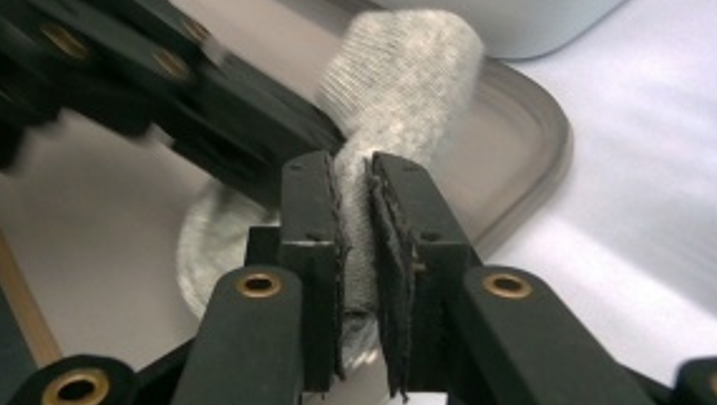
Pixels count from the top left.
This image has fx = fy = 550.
relative depth the point at (240, 16) wrt the point at (587, 8)	0.043 m
the point at (325, 184) or the point at (132, 179) nearer camera	the point at (325, 184)
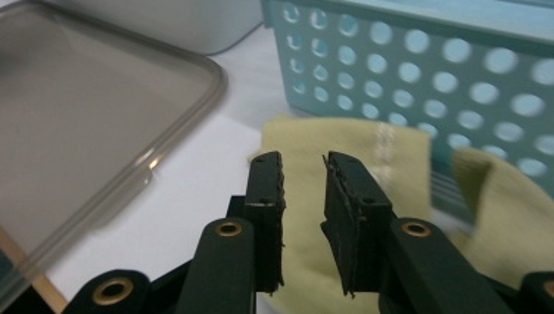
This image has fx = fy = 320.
relative depth the point at (49, 3) wrt the point at (391, 68)	0.204 m
the point at (379, 168) or the point at (131, 142) nearer camera	the point at (379, 168)
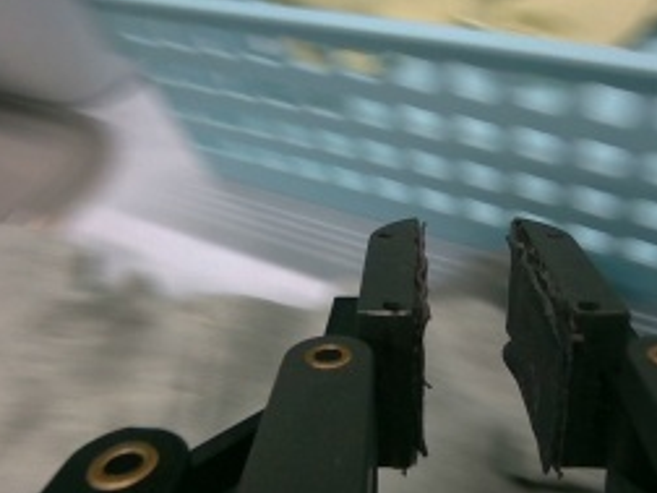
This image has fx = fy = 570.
relative depth the point at (431, 444) wrt the point at (634, 455)	0.085 m
the point at (441, 155) or the point at (280, 241) nearer camera	the point at (441, 155)
